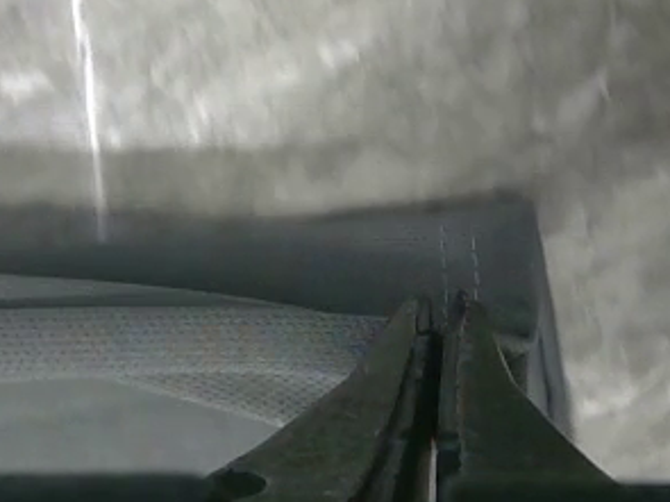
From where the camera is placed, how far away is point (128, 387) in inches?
8.14

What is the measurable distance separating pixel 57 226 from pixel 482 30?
0.092 metres

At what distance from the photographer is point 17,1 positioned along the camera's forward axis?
0.549 feet

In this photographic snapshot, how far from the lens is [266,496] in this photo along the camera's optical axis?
0.074m

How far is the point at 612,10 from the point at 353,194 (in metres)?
0.062

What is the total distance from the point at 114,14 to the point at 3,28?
0.020 metres

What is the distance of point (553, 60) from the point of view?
167 mm

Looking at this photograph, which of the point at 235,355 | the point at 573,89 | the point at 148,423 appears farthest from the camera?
the point at 148,423

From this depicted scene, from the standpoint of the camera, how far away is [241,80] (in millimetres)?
172

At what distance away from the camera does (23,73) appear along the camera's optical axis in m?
0.173

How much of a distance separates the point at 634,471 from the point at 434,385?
0.412 ft

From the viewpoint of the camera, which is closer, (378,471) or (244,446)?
(378,471)

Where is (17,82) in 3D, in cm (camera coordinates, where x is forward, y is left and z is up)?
(17.4, 5.8, 3.1)

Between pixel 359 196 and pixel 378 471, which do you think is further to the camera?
pixel 359 196

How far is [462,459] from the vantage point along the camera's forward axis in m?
0.083

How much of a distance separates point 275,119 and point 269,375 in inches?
2.21

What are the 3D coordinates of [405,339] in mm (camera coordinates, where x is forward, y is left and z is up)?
(125, -10, -12)

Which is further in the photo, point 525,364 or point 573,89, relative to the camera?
point 525,364

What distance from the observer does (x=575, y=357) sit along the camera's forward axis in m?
0.198

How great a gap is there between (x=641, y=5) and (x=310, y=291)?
0.089 m

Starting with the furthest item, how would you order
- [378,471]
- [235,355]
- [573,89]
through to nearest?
[235,355], [573,89], [378,471]

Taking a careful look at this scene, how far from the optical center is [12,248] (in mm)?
190

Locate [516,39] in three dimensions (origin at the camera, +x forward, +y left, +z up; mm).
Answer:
(166, -35, 40)
